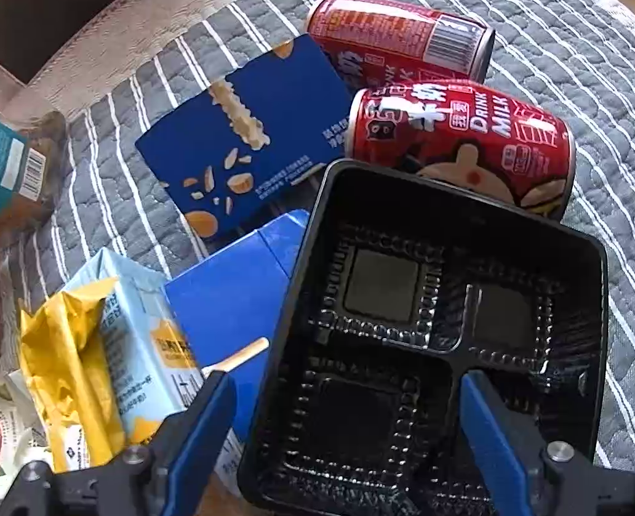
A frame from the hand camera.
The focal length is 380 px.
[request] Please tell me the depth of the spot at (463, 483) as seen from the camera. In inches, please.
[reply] 4.4 inches
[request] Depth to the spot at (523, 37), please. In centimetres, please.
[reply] 18.7 centimetres
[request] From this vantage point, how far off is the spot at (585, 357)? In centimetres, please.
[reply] 11.0 centimetres
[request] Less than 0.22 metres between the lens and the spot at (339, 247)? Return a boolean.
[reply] true
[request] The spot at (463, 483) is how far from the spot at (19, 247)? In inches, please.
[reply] 11.7 inches
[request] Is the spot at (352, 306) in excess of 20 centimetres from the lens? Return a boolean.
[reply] false
